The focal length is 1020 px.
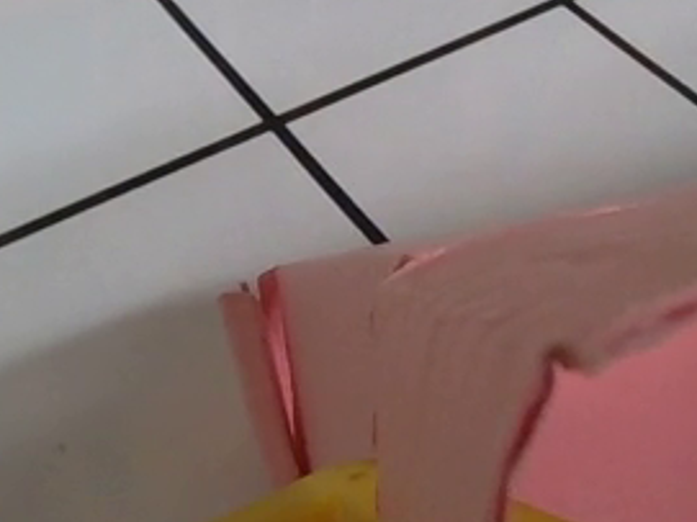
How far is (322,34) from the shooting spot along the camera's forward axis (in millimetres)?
284

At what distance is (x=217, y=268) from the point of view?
0.230 m

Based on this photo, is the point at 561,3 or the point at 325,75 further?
the point at 561,3

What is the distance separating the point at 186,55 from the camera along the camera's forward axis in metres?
0.277

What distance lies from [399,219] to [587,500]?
0.077 meters

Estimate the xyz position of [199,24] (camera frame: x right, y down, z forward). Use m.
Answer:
(-0.042, -0.067, 0.286)

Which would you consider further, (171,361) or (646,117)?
(646,117)

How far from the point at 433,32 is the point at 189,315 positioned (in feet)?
0.379

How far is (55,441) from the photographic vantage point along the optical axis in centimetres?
20.2

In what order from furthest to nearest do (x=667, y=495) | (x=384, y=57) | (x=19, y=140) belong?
(x=384, y=57) > (x=19, y=140) > (x=667, y=495)

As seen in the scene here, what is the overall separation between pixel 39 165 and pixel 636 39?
6.56 inches

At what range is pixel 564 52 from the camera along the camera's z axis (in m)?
0.280

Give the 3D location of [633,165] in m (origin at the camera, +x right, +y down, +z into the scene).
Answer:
(0.072, -0.024, 0.252)

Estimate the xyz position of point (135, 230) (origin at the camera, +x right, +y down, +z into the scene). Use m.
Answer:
(-0.049, -0.007, 0.237)

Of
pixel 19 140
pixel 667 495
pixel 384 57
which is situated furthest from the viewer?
pixel 384 57

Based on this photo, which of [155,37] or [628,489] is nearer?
[628,489]

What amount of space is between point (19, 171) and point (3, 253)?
2.6 cm

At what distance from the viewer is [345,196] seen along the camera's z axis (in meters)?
0.245

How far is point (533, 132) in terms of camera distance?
0.851 ft

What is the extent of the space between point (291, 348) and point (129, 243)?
0.161 feet

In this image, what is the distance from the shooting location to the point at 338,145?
0.256 metres

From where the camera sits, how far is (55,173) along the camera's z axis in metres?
0.248
